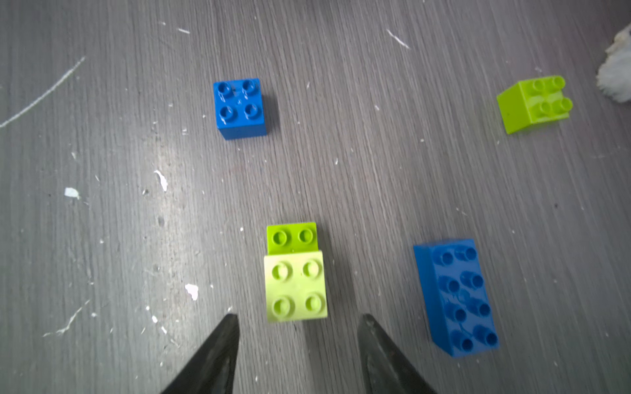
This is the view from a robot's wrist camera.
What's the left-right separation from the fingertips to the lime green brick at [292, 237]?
0.9 cm left
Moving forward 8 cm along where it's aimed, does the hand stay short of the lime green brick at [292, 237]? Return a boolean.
false
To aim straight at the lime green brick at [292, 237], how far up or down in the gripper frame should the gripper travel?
0.6 cm up
